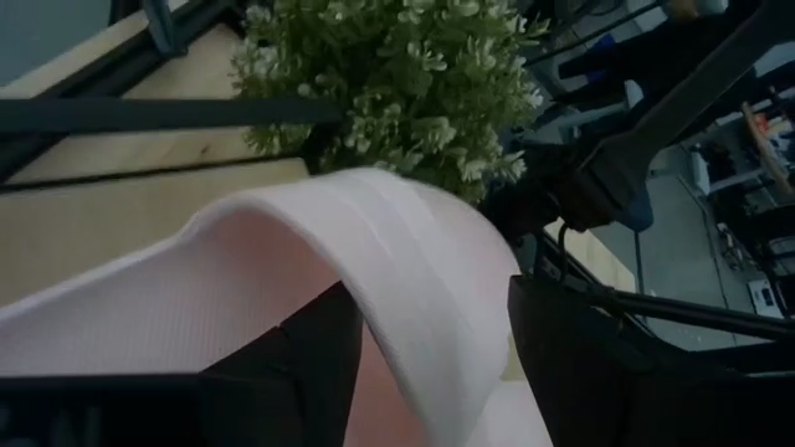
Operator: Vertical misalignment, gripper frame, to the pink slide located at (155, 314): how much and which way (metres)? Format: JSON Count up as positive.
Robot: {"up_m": -0.006}
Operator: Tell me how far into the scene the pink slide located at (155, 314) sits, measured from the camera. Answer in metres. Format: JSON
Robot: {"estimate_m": 0.111}
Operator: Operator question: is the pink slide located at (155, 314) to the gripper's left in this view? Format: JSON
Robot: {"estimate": true}
